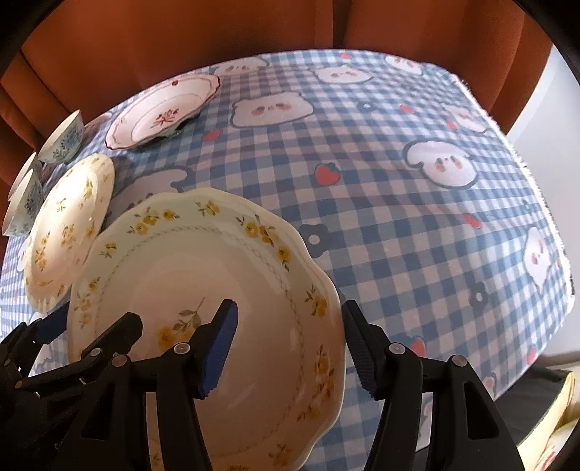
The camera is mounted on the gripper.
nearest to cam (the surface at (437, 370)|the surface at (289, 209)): The surface at (437, 370)
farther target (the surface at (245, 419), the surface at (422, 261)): The surface at (422, 261)
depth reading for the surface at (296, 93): 25 centimeters
